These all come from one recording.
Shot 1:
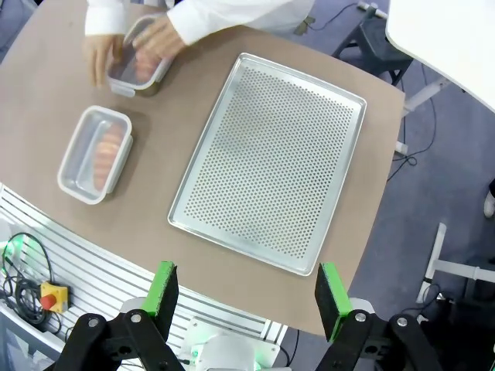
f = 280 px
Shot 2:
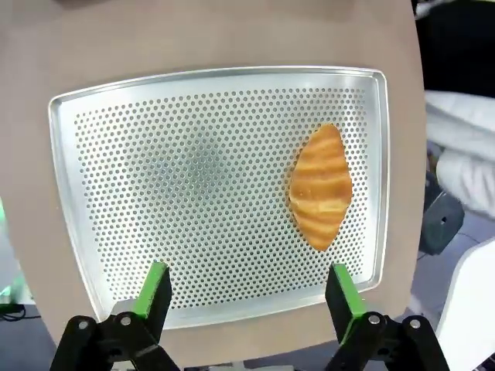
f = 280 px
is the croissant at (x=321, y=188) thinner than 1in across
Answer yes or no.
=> No
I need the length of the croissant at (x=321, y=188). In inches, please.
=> 5.7in
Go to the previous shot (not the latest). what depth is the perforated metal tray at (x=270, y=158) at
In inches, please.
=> 22.3in
